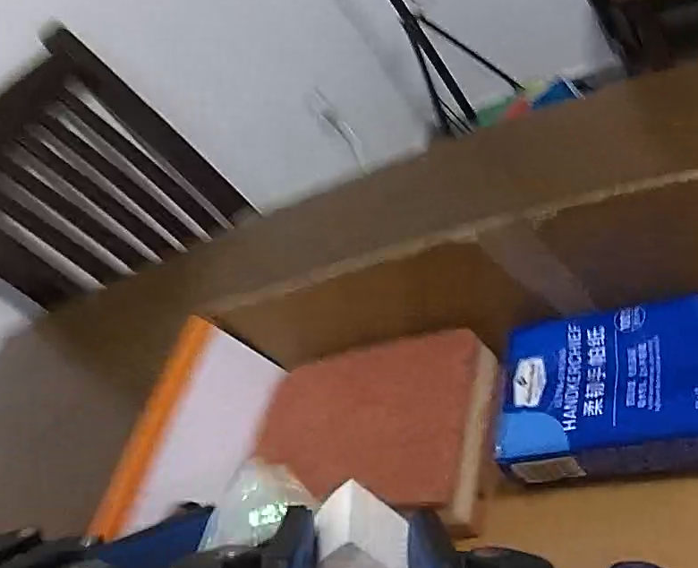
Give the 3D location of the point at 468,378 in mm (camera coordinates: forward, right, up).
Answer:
(228, 42, -33)

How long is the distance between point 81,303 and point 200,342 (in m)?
0.410

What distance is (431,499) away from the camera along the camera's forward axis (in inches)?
7.97

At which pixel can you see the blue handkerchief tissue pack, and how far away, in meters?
[612, 392], 0.193 meters

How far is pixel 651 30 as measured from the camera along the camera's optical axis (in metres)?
1.152

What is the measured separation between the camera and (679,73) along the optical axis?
12.87 inches

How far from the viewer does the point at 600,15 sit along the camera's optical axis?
1.525 metres

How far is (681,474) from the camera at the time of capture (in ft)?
0.610

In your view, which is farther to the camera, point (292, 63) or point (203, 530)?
point (292, 63)

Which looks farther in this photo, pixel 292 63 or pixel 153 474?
pixel 292 63

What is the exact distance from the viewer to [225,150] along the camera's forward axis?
47.94 inches

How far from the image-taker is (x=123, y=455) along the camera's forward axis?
395 mm

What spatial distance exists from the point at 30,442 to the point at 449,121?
4.568 ft

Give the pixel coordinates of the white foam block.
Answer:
(361, 549)

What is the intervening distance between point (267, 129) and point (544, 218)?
1188 millimetres

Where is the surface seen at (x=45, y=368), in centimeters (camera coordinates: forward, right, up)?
(59.0, -29.2, -7.5)

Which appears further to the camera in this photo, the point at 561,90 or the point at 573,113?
the point at 561,90

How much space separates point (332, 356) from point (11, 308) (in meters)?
0.677

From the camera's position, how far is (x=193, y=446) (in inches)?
10.35
